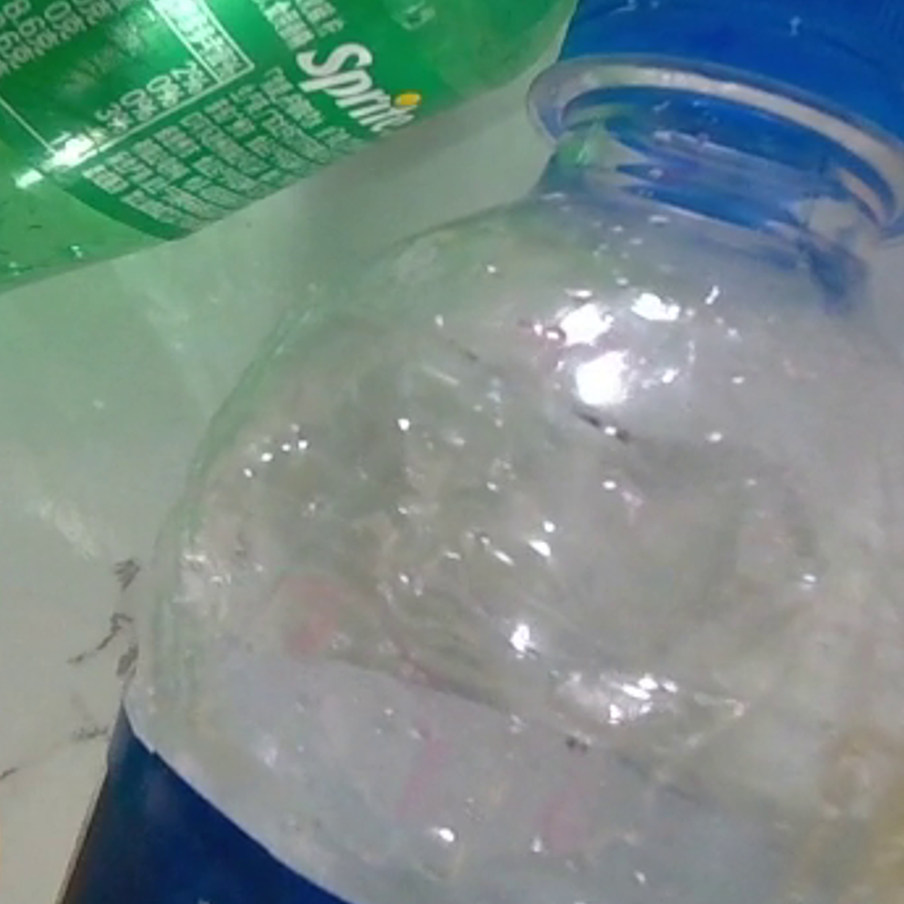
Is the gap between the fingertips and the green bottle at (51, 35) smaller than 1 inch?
Nope.
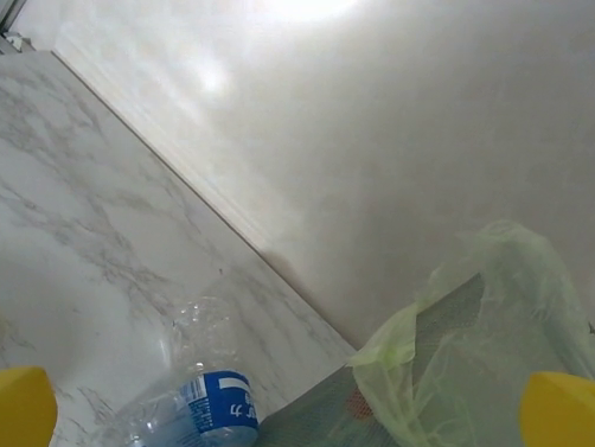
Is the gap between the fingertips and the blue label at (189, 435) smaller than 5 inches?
Nope.
